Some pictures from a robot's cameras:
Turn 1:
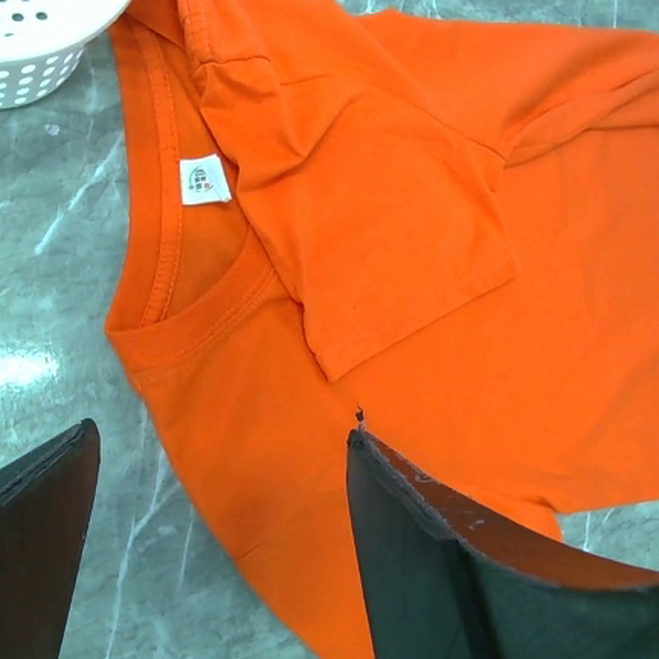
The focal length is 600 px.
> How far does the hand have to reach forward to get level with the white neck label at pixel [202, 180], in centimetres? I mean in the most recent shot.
20.2 centimetres
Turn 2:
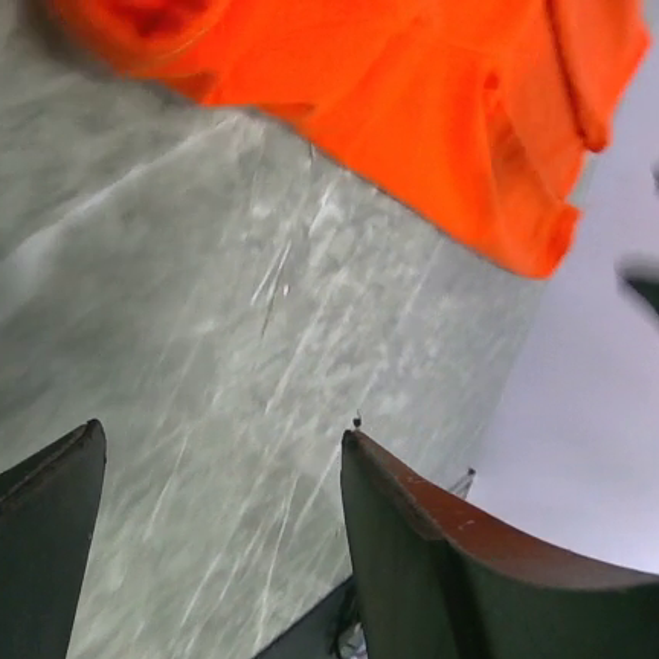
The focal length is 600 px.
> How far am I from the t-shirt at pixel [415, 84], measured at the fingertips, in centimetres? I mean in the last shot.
19.2 centimetres
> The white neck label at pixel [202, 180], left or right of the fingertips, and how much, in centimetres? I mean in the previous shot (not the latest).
2.0 centimetres to the left
